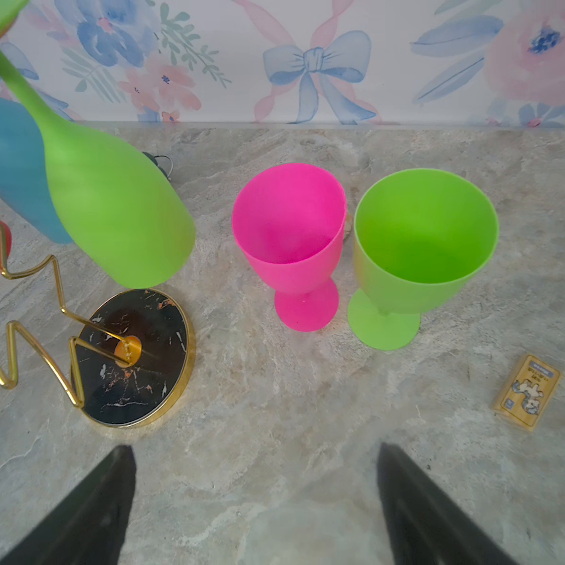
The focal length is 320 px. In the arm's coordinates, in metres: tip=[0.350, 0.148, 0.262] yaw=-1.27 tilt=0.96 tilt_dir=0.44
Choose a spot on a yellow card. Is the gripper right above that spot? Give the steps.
Yellow card: at (527, 391)
Going straight down, the gripper lands at: (303, 459)
Offset right in the picture ≈ 0.202 m
Offset up in the picture ≈ 0.048 m
Picture right, in the arm's axes = (cos(yaw), sin(yaw)) = (cos(-1.27), sin(-1.27)) = (0.296, -0.955)
Picture up, in the arm's axes = (-sin(yaw), cos(yaw)) = (0.955, 0.296)
Move = offset right × picture right + offset up × picture up = 0.202 × (0.296, -0.955) + 0.048 × (0.955, 0.296) = (0.106, -0.179) m
Target = tip + move = (0.350, 0.148) + (0.106, -0.179) = (0.456, -0.031) m
Distance to move = √(0.106² + (-0.179)²) = 0.208 m
Lined up (within 0.02 m)? 0.208 ≥ 0.02, so no
